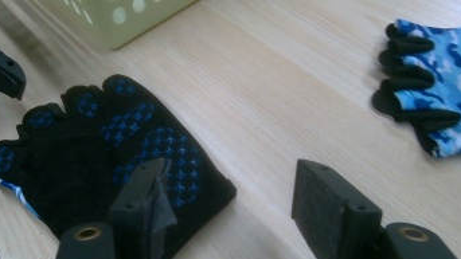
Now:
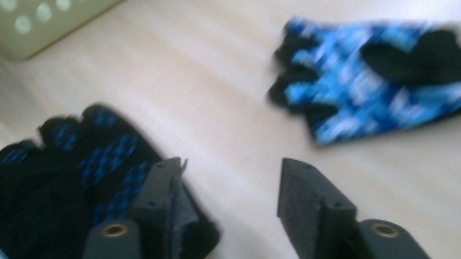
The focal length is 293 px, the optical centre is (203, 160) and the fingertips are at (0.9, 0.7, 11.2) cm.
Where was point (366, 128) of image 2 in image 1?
out of view
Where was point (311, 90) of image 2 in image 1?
[424, 97]
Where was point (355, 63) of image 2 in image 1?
out of view
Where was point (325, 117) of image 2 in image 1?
[443, 127]
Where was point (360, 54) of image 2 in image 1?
out of view
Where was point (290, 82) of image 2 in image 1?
[398, 87]
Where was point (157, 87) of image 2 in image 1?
[250, 86]
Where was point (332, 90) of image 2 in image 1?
[448, 98]
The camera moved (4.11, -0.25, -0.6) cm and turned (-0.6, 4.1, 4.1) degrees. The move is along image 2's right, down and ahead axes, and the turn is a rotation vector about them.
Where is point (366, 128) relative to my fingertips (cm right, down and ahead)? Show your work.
In image 1: out of view, so can't triangulate
Estimated depth ≈ 15.4 cm
Right of the camera = (x − centre x) × depth / focal length = (366 − 203) × 15.4 / 293 = 8.6 cm
Down from the camera = (y − centre y) × depth / focal length = (128 − 160) × 15.4 / 293 = -1.7 cm
From the fingertips = (right, down, depth) − fingertips = (8.6, -1.7, 15.4) − (0.9, 0.7, 11.2) = (7.7, -2.4, 4.2) cm
Between the fingers? no
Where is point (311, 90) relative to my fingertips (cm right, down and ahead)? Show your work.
In image 1: (424, 97)
Lens distortion: small
Corrected for the turn = (424, 97) rotated by (0.6, -4.1, -4.1) degrees = (388, 83)
Parallax in x = 388 − 311 = 77 px
Pixels from centre = 388 − 203 = 185 px
Depth = (focal length × move right − pixels from centre × move ahead) / parallax = (293 × 4.11 − 185 × (-0.6)) / 77 = (1204.23 − (-111)) / 77 = 1315.23 / 77 = 17.1 cm
Right of the camera = (x − centre x) × depth / focal length = (311 − 203) × 17.1 / 293 = 6.3 cm
Down from the camera = (y − centre y) × depth / focal length = (90 − 160) × 17.1 / 293 = -4.1 cm
From the fingertips = (right, down, depth) − fingertips = (6.3, -4.1, 17.1) − (0.9, 0.7, 11.2) = (5.4, -4.8, 5.9) cm
Between the fingers? no
